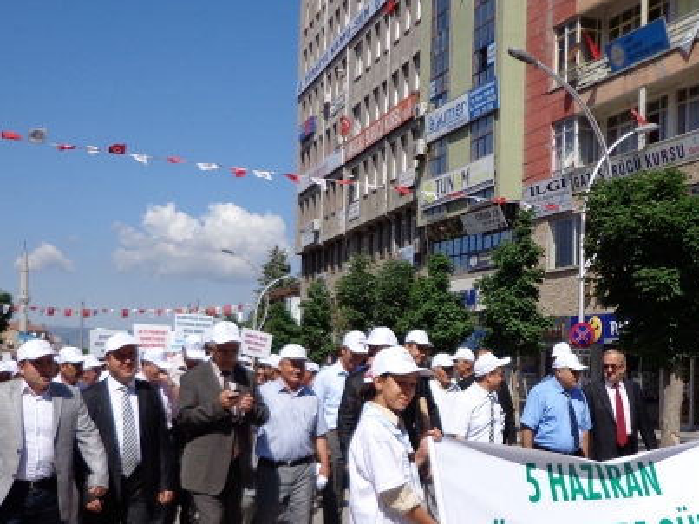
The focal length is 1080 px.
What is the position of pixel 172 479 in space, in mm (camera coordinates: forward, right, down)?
(7668, -1232, 1526)

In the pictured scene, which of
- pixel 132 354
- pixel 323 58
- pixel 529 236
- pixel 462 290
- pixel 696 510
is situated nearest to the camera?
pixel 696 510

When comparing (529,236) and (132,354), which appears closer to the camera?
(132,354)

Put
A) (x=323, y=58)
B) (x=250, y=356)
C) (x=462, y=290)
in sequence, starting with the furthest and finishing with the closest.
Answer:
(x=323, y=58)
(x=462, y=290)
(x=250, y=356)

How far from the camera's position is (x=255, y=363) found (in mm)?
14717

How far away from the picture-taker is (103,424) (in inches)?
282

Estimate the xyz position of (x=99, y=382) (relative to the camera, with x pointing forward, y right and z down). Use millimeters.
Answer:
(7396, -1648, 809)

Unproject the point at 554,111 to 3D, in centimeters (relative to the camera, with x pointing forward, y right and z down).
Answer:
(4026, 759, -556)

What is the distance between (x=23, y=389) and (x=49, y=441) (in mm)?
403

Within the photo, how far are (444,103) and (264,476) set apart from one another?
139 feet

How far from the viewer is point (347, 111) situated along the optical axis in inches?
2691

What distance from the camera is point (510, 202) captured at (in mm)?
41717

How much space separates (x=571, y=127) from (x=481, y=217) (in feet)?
23.7

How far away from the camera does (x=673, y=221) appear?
72.4 feet

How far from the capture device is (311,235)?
7837 centimetres

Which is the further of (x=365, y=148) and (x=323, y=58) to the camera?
(x=323, y=58)

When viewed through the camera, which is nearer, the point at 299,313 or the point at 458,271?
the point at 458,271

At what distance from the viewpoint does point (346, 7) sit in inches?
2857

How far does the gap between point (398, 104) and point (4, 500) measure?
52.2 m

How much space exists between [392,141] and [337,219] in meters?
13.9

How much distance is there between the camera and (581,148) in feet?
126

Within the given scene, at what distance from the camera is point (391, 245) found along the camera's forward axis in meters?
59.1

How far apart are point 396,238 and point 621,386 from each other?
161 feet
